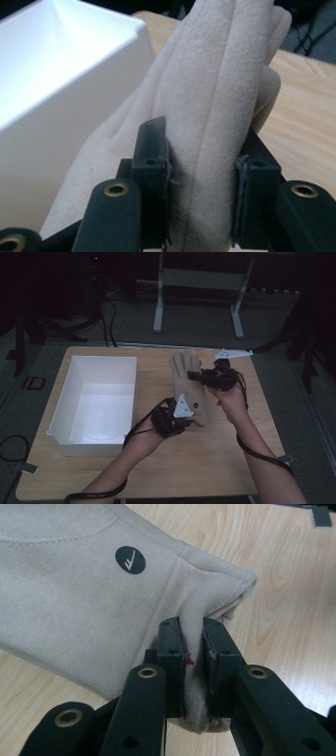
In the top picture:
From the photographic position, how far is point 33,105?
0.235m

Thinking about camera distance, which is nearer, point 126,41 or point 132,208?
point 132,208

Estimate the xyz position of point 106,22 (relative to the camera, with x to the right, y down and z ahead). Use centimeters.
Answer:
(-6.8, -11.4, 33.1)

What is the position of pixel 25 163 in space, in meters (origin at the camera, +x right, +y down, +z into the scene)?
(-0.121, 0.032, 0.252)

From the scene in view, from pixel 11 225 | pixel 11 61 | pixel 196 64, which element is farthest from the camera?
pixel 11 61

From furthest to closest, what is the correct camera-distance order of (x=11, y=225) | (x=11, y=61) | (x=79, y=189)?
(x=11, y=61) → (x=11, y=225) → (x=79, y=189)

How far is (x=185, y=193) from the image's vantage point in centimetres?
8.6

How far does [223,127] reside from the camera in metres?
0.083

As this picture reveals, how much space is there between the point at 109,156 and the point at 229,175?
0.075 metres

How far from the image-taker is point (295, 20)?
154.5 centimetres

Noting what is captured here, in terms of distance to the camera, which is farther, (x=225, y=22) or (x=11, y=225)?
(x=11, y=225)

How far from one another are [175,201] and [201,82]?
35mm

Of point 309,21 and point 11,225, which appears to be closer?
point 11,225

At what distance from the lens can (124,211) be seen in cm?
6.3

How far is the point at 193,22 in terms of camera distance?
89mm

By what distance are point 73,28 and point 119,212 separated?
0.403 meters

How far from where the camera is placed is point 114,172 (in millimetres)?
133

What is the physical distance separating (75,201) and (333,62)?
4.668 feet

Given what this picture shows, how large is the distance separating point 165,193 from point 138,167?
1.0 cm

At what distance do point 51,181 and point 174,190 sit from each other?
226 millimetres

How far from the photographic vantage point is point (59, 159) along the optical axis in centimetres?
27.6

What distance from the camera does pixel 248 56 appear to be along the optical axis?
0.266 ft

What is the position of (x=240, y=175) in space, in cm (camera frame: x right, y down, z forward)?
(1.9, 1.3, 8.0)
